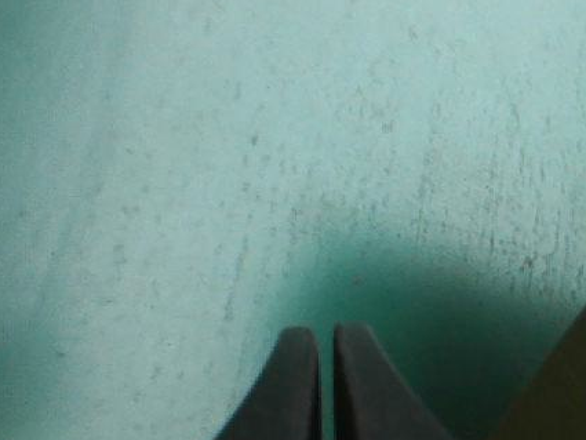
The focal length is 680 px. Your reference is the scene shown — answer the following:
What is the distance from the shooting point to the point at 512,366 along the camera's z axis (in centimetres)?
34.3

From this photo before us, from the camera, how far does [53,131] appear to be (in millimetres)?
252

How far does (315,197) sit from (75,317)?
0.366 ft

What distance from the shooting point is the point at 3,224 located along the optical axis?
0.24m

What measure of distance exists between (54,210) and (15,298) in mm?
33

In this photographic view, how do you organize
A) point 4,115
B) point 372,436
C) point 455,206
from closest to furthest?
point 372,436
point 4,115
point 455,206

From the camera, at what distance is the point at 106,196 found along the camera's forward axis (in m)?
0.26

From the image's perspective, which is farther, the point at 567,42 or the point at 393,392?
the point at 567,42

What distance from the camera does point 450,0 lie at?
0.36 meters

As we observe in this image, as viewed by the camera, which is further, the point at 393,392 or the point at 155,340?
the point at 155,340

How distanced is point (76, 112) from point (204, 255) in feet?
0.24

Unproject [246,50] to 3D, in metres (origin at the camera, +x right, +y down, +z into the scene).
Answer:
(-0.020, -0.074, 0.294)

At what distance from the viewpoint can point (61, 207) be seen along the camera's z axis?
0.818 feet

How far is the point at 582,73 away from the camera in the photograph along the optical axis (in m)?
0.40

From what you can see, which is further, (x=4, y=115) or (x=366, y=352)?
(x=4, y=115)

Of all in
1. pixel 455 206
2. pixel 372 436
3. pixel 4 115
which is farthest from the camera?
pixel 455 206

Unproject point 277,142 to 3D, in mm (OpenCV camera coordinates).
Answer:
(-7, -34, 296)

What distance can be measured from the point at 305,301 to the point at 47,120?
0.12 metres

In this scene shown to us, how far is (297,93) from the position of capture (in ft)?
1.00

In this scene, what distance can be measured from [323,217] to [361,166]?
33 mm

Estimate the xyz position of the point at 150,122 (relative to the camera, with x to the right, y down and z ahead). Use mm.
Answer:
(-56, -39, 270)

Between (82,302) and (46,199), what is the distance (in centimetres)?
3.9

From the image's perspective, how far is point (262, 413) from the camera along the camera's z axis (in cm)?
8.9
